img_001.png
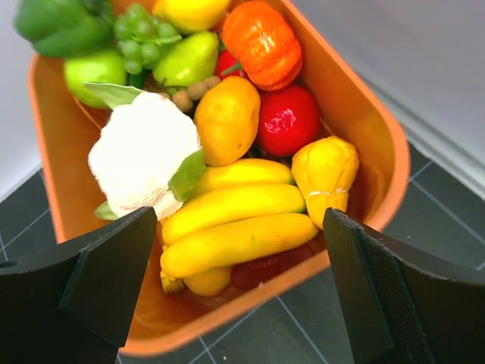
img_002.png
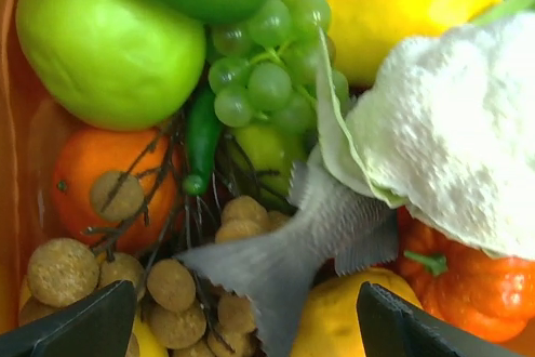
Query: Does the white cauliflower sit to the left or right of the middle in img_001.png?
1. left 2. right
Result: 1. left
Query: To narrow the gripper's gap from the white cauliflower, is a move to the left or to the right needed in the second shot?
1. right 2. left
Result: 1. right
